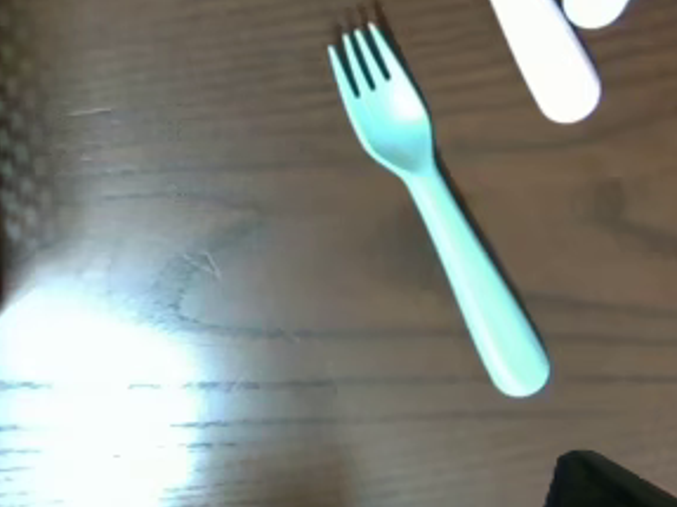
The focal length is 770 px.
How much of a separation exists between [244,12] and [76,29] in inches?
2.41

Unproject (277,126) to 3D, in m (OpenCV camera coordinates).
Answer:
(-0.023, -0.047, 0.285)

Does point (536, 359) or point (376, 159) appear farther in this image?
point (536, 359)

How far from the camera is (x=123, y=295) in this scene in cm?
29.5

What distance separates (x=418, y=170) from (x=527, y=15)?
65 mm

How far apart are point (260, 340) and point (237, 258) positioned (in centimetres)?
3.6

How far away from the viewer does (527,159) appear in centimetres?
30.2

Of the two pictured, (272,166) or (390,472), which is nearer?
(272,166)

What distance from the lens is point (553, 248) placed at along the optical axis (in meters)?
0.31

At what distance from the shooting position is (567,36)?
28.5 cm

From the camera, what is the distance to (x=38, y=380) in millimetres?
300

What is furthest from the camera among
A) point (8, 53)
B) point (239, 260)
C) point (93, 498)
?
point (93, 498)

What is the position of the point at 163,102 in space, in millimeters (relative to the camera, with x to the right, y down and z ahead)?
(-64, -56, 276)

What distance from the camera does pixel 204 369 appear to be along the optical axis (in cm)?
30.9

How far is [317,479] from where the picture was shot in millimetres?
330

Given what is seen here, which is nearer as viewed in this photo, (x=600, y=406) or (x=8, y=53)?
(x=8, y=53)

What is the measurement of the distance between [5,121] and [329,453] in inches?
7.38

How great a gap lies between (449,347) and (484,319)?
0.02 m

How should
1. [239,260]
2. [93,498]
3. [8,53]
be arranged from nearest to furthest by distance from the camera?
[8,53], [239,260], [93,498]

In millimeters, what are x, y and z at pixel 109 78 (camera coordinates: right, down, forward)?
(-84, -64, 270)

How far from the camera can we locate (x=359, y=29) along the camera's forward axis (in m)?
0.28

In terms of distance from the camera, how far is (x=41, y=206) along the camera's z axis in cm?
28.0

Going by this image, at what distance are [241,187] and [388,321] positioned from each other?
79 millimetres
